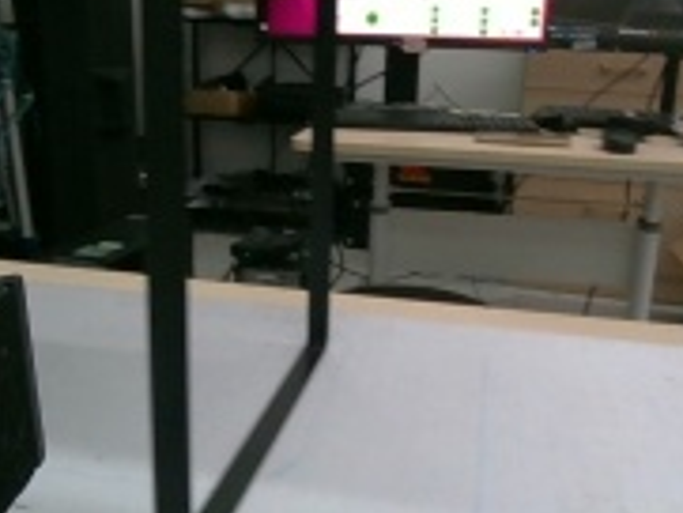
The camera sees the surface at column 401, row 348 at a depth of 0.44m.
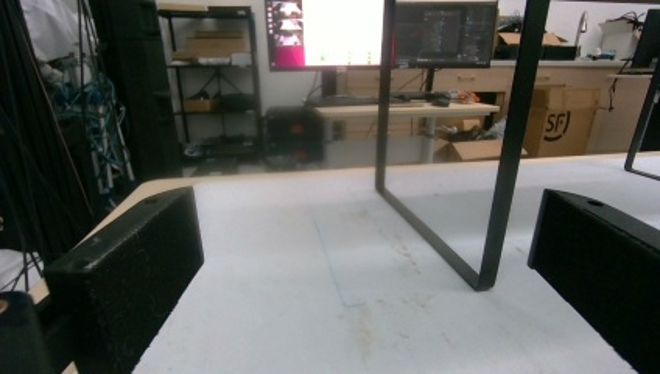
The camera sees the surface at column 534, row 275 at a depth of 0.23m.
